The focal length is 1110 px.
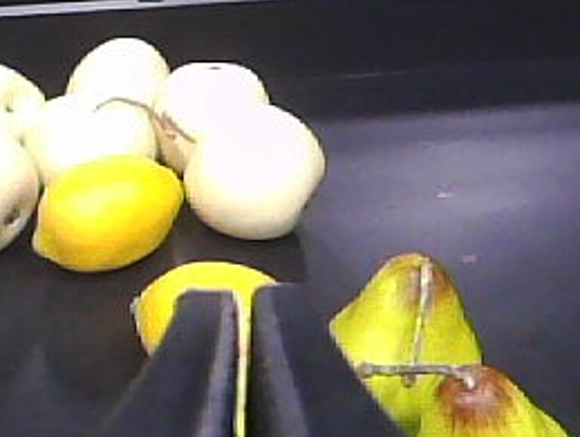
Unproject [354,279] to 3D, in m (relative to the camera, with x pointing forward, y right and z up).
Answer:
(0.645, 0.037, -0.034)

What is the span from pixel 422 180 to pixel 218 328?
650 millimetres

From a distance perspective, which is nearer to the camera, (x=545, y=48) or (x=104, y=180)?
(x=104, y=180)

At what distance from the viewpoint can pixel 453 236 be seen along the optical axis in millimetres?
685

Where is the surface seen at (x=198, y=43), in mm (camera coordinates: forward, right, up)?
(879, -74, 140)

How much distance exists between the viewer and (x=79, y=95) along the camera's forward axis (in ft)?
2.361

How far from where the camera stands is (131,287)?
0.642 m

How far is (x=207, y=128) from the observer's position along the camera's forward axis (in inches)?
27.54

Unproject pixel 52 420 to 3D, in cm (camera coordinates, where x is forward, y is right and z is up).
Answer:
(54.4, -11.5, -9.6)

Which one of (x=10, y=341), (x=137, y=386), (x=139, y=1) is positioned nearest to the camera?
(x=137, y=386)

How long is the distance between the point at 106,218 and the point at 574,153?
34.0cm

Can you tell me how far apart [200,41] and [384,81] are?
0.152m

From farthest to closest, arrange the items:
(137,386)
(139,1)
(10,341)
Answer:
1. (139,1)
2. (10,341)
3. (137,386)

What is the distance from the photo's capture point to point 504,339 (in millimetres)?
597

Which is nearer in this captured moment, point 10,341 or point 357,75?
point 10,341

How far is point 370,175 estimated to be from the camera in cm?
75.5

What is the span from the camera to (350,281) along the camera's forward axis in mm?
643

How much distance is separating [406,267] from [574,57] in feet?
1.609

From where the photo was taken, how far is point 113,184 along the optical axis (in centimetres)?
63.1

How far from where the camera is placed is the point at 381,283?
0.503m

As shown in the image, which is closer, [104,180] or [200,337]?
[200,337]

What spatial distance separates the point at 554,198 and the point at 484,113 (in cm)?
13.5

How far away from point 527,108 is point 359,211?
205 mm
